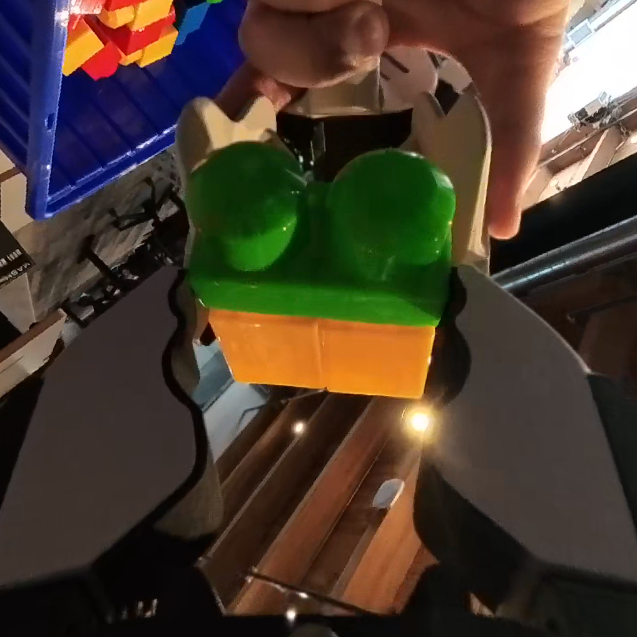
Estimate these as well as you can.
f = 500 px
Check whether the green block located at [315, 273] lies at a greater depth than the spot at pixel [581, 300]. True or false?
False
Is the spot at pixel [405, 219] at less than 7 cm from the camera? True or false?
False
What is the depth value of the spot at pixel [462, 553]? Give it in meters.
0.070 m
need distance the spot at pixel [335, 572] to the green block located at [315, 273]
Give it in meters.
4.720 m
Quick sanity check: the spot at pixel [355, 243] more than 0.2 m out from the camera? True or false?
False
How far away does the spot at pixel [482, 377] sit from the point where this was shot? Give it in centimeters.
8.9 cm
